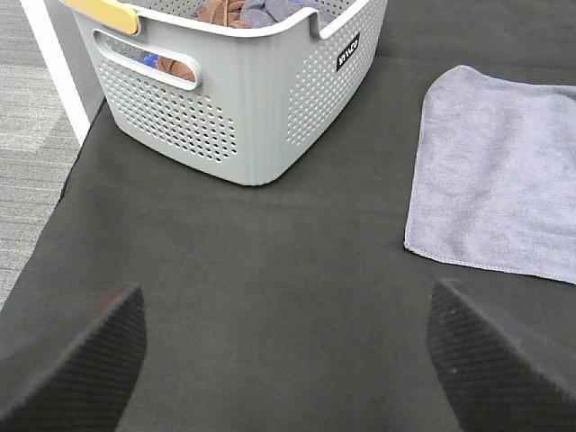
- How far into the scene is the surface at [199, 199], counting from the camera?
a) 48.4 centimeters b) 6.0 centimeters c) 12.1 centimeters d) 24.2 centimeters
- a) 48.4 centimeters
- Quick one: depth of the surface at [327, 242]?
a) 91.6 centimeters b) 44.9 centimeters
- b) 44.9 centimeters
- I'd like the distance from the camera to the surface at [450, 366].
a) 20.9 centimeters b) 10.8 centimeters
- b) 10.8 centimeters
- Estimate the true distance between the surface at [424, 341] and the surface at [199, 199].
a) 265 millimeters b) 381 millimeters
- a) 265 millimeters
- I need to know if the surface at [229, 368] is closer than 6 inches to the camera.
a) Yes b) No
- b) No
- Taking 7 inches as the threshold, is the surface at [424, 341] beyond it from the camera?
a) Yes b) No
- a) Yes
